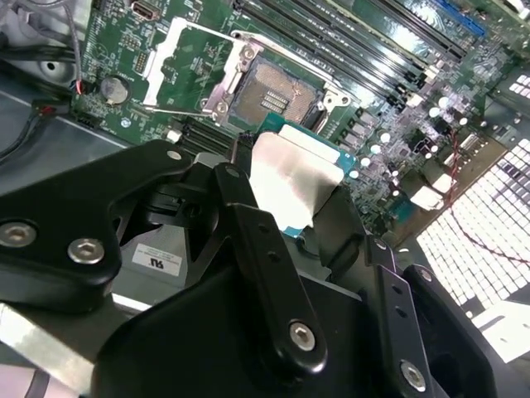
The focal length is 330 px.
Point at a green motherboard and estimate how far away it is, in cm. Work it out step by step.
Pixel: (188, 72)
Opposite edges: (74, 114), (480, 114)
Apparent span = 480 - 74 = 406 px
Actual span: about 32.7 cm
Distance from the camera = focal length * actual span / apparent span = 330 * 32.7 / 406 = 26.6 cm
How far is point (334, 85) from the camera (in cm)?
24.8
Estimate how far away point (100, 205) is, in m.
0.074
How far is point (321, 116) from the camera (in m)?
0.262
